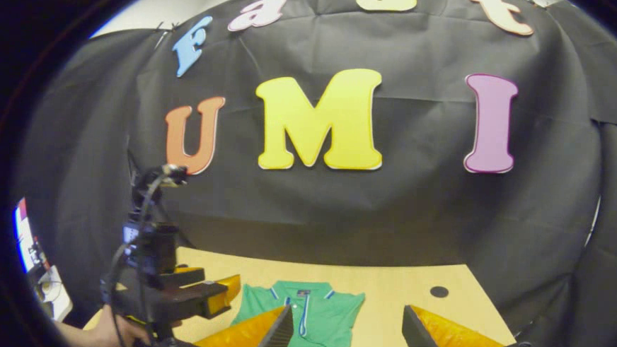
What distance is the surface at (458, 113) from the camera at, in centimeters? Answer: about 46.0 centimeters
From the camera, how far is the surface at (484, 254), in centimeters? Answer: about 48.7 centimeters
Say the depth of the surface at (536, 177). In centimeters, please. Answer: about 38.3 centimeters
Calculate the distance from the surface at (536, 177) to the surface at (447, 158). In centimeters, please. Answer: about 29.8 centimeters
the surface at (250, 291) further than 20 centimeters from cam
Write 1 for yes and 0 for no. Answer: 1
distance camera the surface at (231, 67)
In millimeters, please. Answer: about 664 millimeters
